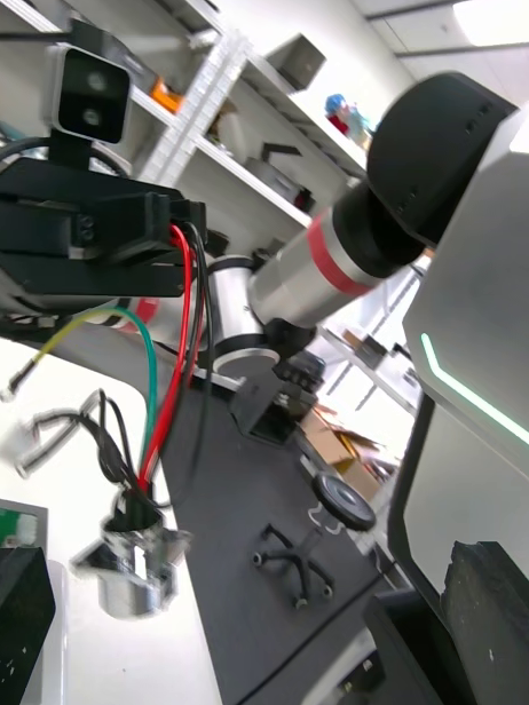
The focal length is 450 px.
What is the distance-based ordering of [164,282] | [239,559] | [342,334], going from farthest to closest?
[342,334] > [239,559] > [164,282]

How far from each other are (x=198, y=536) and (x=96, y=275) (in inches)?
70.75

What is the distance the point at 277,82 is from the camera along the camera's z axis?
7.631ft

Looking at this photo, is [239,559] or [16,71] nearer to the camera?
[239,559]

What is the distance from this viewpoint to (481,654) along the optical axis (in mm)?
86

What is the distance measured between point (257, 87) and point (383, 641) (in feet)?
9.409

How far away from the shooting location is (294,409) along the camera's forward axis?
303.4 centimetres

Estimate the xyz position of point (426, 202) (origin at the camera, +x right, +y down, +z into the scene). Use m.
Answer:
(0.115, -0.107, 0.321)

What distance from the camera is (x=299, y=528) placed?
2353mm

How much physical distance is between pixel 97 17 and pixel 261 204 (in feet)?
4.357

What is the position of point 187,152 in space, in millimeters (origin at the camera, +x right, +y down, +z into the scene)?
(-401, -1038, 2325)

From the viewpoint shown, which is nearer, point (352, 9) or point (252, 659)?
point (252, 659)

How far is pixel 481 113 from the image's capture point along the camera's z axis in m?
0.298

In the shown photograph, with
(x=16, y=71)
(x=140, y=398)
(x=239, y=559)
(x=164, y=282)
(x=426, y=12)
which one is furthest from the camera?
(x=426, y=12)

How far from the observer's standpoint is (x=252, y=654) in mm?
1517

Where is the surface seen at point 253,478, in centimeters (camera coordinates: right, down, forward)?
(-6.1, 70.9, 250.7)

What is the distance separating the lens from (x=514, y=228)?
20.2 cm

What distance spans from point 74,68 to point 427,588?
1.121ft

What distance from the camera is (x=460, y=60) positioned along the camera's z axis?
270.8 centimetres

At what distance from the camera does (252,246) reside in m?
3.142

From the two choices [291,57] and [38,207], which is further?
[291,57]

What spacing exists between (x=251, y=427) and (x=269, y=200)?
1.484 m

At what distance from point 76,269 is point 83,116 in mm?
92
